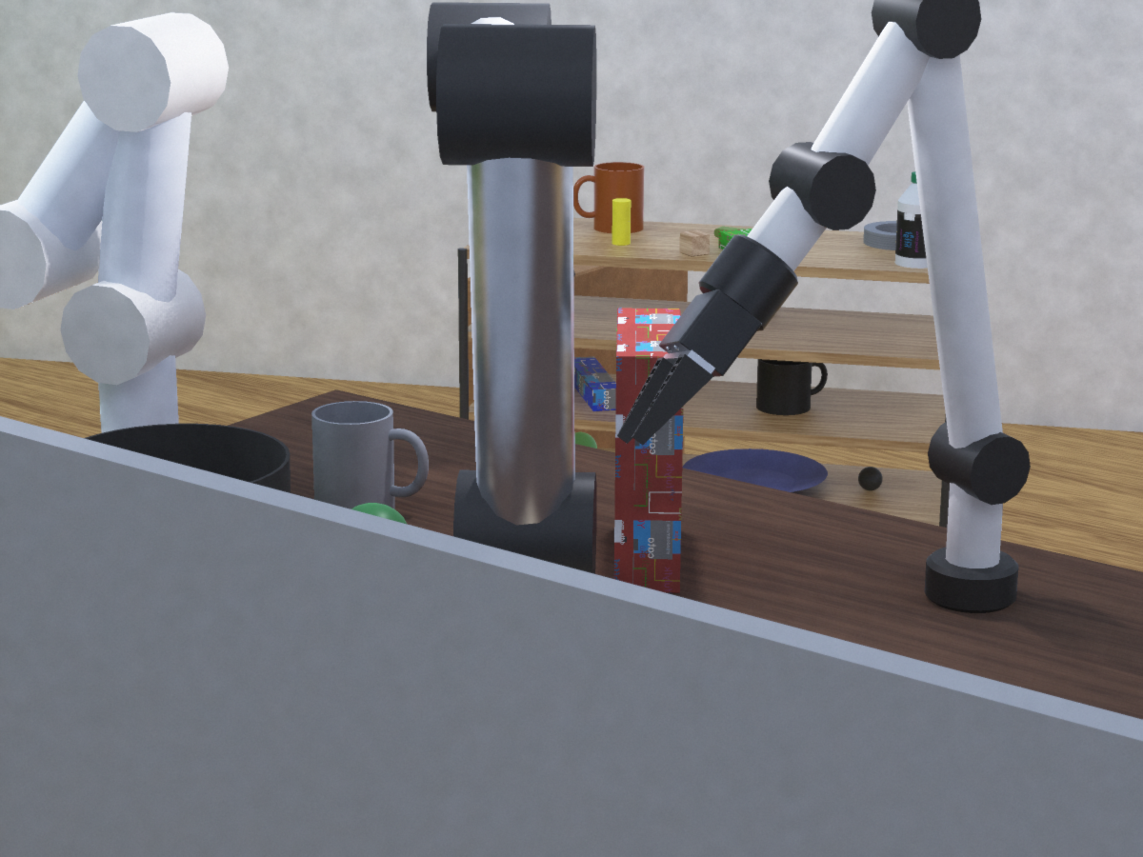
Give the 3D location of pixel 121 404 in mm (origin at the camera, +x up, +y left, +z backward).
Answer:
(23, 419, -2081)

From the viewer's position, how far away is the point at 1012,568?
186.2 centimetres

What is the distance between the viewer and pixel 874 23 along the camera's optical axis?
173.1 centimetres

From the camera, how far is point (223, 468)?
6.441ft

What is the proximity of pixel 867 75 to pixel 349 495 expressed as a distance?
64.5cm

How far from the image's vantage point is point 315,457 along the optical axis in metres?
2.06

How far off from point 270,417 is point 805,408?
1.37m

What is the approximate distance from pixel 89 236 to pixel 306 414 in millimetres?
389

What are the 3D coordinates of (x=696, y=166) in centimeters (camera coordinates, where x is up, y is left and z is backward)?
(57.7, -27.5, -491.4)

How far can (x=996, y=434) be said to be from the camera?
1.82m

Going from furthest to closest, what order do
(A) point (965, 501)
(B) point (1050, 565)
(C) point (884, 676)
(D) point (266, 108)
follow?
1. (D) point (266, 108)
2. (B) point (1050, 565)
3. (A) point (965, 501)
4. (C) point (884, 676)

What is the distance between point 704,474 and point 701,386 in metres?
0.55

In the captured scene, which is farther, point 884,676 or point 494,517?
point 494,517

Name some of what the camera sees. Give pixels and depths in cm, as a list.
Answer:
- mug (360,454): 204.3 cm

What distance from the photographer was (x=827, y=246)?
138.31 inches

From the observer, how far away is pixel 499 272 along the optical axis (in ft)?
5.26

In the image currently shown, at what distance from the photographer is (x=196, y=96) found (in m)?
2.00

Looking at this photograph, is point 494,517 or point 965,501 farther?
point 965,501
